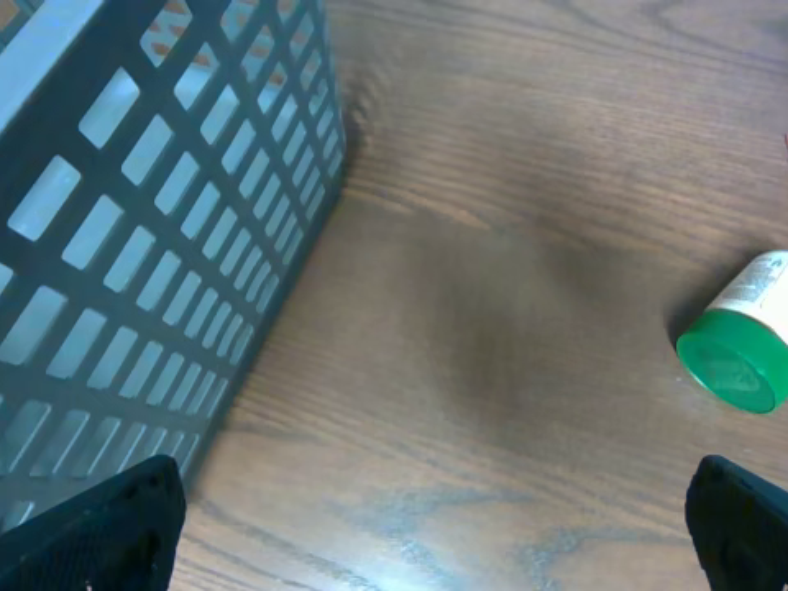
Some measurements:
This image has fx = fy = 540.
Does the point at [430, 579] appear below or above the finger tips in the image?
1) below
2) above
1
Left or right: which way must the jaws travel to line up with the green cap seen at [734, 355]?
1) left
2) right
2
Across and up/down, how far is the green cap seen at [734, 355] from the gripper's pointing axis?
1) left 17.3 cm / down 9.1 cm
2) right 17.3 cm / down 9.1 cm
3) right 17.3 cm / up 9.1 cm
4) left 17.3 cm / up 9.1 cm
2
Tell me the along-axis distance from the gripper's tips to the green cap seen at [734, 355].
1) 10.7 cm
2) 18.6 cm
2
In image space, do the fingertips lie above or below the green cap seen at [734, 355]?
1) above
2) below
2
